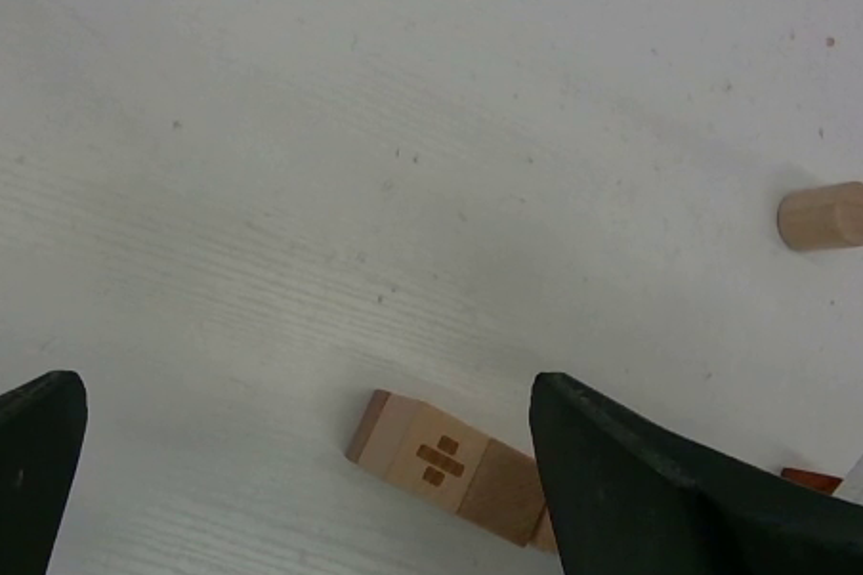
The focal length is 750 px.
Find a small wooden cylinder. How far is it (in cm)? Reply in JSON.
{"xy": [829, 214], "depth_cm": 33.3}
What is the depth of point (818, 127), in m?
0.37
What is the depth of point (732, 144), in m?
0.35
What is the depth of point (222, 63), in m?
0.28
